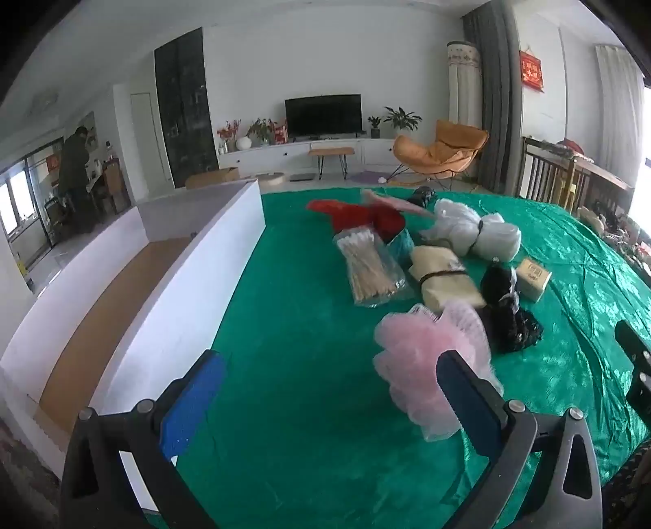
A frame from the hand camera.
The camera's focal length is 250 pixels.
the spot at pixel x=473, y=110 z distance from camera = 6 feet
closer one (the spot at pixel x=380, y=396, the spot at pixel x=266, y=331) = The spot at pixel x=380, y=396
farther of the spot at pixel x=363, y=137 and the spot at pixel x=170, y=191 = The spot at pixel x=170, y=191
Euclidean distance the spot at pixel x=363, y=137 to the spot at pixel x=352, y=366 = 10 feet
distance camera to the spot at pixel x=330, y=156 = 8 feet
